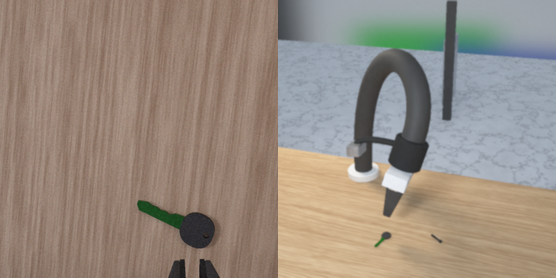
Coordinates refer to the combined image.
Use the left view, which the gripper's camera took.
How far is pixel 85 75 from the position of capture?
0.214 m

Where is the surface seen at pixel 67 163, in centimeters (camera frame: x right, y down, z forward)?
(-5.1, 1.8, 22.1)

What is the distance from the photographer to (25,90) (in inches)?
9.06

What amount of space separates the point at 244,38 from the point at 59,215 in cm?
17.7

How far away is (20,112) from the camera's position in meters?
0.232

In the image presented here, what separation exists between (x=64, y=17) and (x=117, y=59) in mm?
51

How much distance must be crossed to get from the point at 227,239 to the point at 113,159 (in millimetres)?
93

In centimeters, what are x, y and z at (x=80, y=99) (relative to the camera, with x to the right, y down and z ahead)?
(-4.1, -2.8, 21.6)

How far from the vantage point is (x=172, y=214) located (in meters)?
0.196

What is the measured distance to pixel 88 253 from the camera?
21.8 cm

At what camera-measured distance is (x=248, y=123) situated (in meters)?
0.180

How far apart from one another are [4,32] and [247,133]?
0.192 metres

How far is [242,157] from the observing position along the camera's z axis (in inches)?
7.14

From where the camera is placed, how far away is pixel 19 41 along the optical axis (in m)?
0.230
